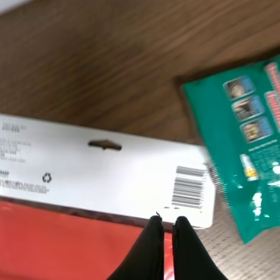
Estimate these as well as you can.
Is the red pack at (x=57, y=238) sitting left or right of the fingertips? left
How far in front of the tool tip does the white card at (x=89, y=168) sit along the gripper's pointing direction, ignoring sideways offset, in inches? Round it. 4 inches
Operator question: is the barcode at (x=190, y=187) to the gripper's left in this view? nope
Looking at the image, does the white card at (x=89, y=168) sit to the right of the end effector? nope
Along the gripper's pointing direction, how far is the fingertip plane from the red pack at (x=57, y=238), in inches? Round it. 3 inches
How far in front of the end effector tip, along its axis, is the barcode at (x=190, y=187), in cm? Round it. 11 centimetres
